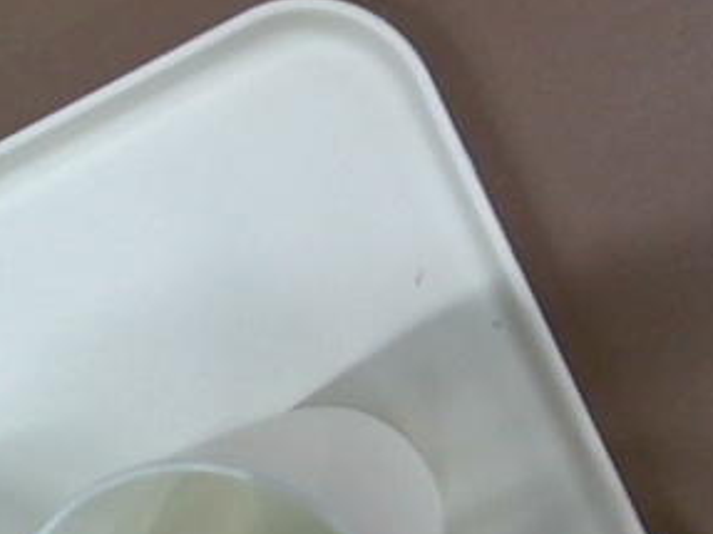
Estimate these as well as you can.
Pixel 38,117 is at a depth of 10.5in.
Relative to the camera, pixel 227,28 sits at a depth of 9.4in.
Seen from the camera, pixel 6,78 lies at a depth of 10.5in.
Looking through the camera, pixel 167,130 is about 10.0in away.
